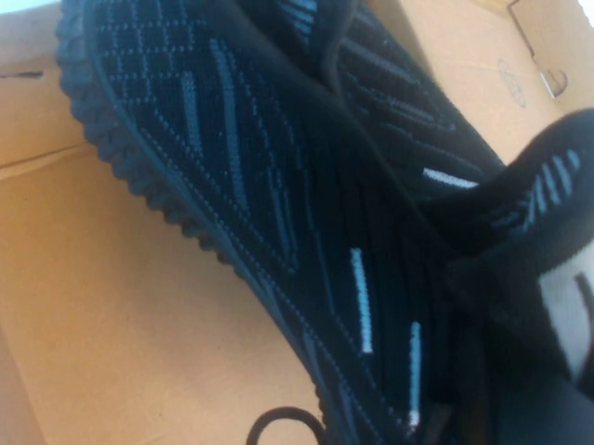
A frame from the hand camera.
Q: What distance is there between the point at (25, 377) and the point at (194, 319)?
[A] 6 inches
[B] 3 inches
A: [B]
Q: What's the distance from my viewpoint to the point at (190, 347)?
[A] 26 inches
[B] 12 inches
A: [B]
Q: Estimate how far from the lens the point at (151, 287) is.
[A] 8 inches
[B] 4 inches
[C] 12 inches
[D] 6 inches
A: [C]
